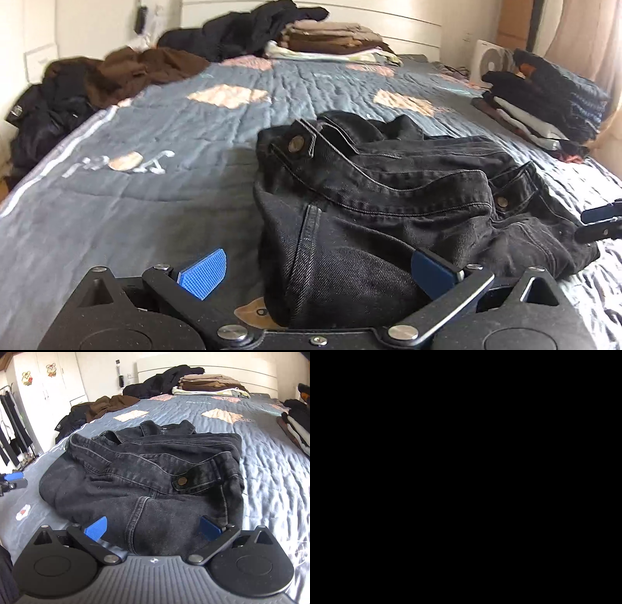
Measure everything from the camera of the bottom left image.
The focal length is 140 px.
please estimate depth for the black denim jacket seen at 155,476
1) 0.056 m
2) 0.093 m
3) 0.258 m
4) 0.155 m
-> 3
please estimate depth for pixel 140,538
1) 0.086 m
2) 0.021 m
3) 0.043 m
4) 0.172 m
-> 4
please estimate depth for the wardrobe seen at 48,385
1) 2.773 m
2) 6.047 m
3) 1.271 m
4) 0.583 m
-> 3
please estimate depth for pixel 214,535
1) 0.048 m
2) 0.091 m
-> 2
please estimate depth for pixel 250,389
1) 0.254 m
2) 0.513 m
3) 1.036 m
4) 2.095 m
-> 3
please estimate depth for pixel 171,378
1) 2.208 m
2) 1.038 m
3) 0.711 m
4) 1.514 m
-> 2
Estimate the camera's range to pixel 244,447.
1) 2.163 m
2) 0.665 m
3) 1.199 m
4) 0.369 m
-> 4
